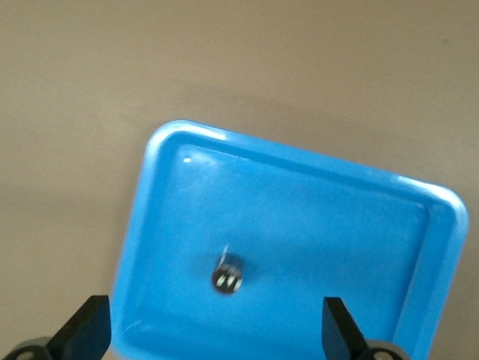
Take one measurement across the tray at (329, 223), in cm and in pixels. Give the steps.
True span ≈ 33.2 cm
Edge pixels: (127, 234), (441, 314)
Span in pixels = sqrt((441 - 127)^2 + (314 - 234)^2) = 324 px
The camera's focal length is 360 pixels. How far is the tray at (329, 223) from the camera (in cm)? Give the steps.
Depth = focal length * true span / span in pixels = 360 * 33.2 / 324 = 36.9 cm
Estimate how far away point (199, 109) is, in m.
0.386
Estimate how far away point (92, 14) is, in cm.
38.2
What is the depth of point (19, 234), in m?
0.403
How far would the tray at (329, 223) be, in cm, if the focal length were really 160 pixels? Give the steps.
Depth = focal length * true span / span in pixels = 160 * 33.2 / 324 = 16.4 cm
